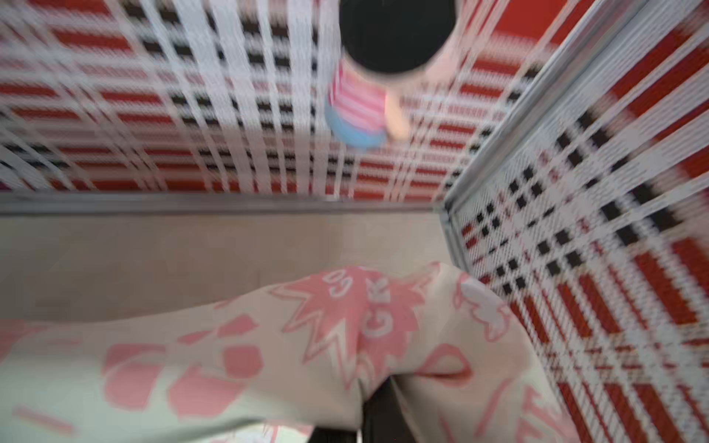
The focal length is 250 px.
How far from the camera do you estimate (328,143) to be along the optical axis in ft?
1.388

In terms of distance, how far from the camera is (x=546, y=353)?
0.379 meters

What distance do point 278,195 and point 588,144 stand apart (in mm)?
489

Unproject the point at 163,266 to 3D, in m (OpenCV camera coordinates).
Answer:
(-0.299, 0.069, 0.385)

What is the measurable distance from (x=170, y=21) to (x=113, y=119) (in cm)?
17.5

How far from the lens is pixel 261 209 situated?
476mm

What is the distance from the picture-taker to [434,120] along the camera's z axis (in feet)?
1.307

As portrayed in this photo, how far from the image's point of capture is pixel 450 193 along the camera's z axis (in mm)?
548

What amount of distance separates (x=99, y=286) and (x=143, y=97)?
25.6 cm

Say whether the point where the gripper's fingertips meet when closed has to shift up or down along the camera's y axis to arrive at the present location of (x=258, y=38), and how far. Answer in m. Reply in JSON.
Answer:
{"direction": "up", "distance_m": 0.240}

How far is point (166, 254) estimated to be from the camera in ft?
1.293

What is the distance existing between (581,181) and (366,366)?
0.392m

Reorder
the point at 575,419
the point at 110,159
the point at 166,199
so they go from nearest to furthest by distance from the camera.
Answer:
the point at 575,419 < the point at 110,159 < the point at 166,199

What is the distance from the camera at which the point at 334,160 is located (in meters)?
0.455

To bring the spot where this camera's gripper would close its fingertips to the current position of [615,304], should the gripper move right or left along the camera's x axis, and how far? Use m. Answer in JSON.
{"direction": "right", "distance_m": 0.308}

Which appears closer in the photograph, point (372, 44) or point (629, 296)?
point (372, 44)

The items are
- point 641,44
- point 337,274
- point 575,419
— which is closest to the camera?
point 337,274

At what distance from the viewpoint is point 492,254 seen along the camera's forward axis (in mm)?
474

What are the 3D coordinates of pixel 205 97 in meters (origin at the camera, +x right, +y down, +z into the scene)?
(-0.202, -0.151, 0.332)

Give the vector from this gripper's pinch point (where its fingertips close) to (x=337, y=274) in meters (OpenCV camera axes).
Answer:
(-0.008, -0.030, 0.001)

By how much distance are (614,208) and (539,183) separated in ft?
0.327

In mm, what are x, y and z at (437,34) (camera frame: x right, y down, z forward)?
(63, -132, 192)

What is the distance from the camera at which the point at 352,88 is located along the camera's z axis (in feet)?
0.754

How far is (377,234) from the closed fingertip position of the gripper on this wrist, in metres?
0.396

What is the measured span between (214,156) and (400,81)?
0.342 metres

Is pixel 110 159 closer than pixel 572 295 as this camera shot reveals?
No

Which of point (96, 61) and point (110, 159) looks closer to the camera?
point (96, 61)
